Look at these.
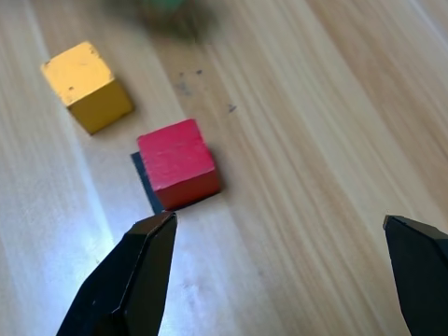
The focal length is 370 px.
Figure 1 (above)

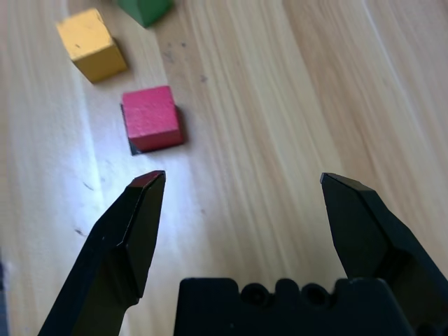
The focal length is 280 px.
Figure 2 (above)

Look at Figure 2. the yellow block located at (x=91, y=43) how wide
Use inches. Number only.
1.5
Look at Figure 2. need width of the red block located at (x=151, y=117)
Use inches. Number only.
1.7
